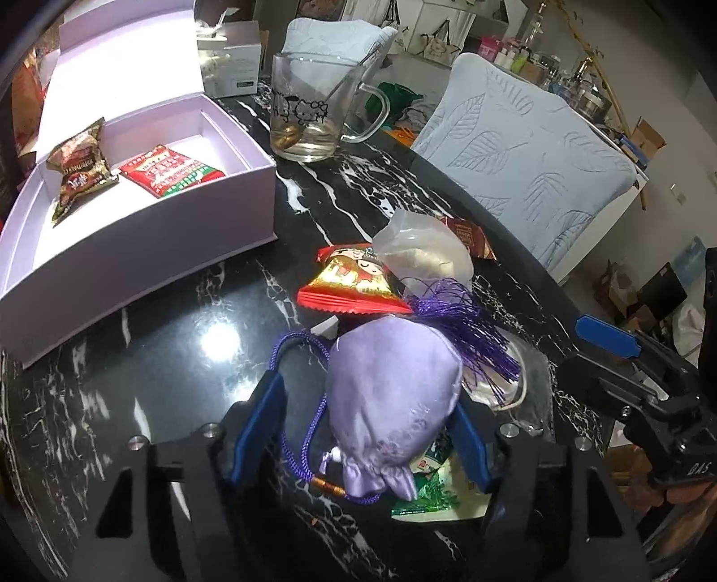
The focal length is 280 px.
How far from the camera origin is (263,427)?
87mm

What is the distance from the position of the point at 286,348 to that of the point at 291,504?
0.079m

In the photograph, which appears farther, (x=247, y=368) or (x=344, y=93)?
(x=344, y=93)

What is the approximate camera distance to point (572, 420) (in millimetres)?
152

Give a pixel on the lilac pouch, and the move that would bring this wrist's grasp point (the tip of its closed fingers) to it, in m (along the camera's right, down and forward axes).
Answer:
(392, 389), offset (0.013, -0.005, -0.038)

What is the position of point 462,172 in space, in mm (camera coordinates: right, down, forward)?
(214, -265, 485)

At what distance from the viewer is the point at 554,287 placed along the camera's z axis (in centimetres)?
24.1

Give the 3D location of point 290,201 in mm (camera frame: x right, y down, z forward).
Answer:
(-54, -83, 208)

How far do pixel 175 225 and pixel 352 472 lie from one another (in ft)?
0.472

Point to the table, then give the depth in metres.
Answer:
[179,358], 0.121 metres

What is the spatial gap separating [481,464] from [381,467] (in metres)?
0.039

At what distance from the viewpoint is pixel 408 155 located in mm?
320

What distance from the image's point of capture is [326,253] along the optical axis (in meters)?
0.166

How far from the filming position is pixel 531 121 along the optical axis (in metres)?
0.378

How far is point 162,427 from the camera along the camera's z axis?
0.099 metres

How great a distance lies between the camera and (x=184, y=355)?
0.123 meters

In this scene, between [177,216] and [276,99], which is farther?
[276,99]

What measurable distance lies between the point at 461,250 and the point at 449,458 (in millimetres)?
115
